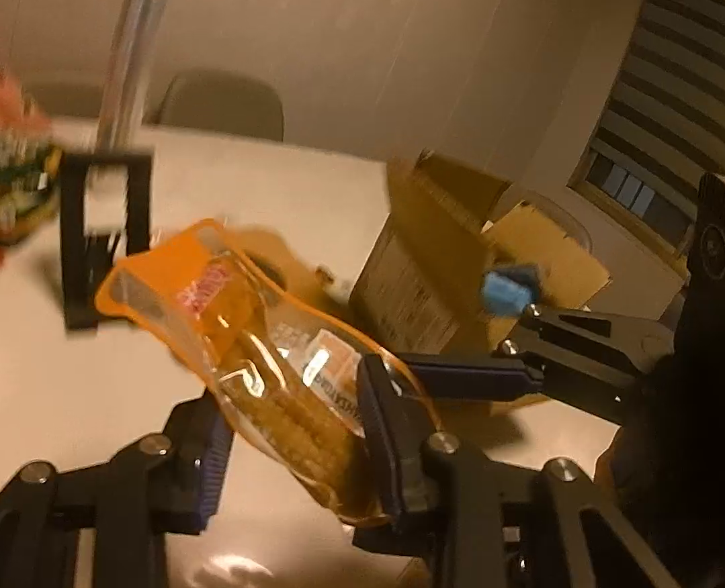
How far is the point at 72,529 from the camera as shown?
0.060 metres

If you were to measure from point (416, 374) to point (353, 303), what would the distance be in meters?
0.283

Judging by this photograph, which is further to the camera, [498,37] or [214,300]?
[498,37]

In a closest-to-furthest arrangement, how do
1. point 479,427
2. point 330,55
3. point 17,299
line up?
point 17,299 → point 479,427 → point 330,55

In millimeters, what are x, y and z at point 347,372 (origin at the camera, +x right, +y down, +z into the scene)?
(-4, 24, 127)

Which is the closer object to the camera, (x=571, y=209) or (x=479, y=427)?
(x=479, y=427)

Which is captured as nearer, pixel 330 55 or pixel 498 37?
pixel 330 55

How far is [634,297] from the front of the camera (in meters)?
1.766

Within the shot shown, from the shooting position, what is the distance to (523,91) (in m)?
1.694

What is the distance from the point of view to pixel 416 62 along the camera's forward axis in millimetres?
1303

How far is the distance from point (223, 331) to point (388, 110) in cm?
143.9

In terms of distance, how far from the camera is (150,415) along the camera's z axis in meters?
0.241

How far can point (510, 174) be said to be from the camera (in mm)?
2048

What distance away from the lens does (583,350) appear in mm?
166

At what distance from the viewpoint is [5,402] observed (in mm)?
185

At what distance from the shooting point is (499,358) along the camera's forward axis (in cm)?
16.1

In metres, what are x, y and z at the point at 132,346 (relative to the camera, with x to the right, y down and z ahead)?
(-0.172, 0.043, 0.276)

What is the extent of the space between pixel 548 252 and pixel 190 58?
101.4 centimetres

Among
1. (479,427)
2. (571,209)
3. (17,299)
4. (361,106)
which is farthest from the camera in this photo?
(571,209)

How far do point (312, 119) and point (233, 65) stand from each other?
12.97 inches

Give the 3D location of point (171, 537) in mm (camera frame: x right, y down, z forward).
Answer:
(-100, 141, 185)

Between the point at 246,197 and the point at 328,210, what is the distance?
0.132m

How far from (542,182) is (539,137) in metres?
0.246
